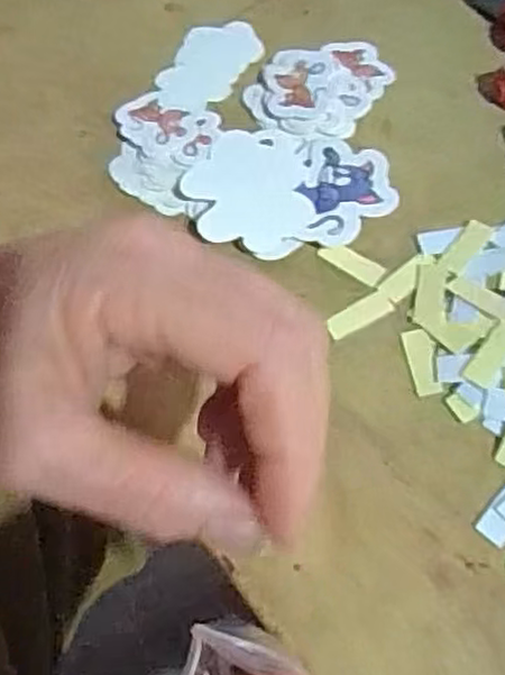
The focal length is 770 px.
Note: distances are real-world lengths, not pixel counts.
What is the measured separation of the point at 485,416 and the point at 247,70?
0.203 metres

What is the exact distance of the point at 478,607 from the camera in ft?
0.830

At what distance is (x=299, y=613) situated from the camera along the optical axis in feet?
0.839

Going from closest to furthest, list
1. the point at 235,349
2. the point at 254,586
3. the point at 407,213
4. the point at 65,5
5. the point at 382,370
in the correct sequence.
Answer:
the point at 235,349, the point at 254,586, the point at 382,370, the point at 407,213, the point at 65,5

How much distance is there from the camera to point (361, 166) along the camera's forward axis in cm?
32.9

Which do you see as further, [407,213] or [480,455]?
[407,213]

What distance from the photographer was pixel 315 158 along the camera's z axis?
33.3cm

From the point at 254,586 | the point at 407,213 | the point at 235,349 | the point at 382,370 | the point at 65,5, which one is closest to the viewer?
the point at 235,349

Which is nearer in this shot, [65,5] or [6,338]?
[6,338]

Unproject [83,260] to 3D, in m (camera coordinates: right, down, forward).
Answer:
(-0.038, -0.018, 0.175)

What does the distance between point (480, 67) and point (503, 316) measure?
14.4cm

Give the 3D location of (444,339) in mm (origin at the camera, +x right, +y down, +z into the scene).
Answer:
(75, 1, 294)

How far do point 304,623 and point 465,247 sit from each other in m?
0.161

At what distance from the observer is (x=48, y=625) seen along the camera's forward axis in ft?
1.545

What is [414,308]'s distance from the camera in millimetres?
305

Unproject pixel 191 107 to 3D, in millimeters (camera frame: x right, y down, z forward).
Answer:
(-28, -107, 357)

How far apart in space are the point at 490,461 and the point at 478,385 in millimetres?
28

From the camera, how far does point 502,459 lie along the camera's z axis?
10.79 inches

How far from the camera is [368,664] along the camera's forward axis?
0.247m

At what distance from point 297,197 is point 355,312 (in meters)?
0.058

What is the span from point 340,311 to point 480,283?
58mm

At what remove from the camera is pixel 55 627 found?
47.5 cm
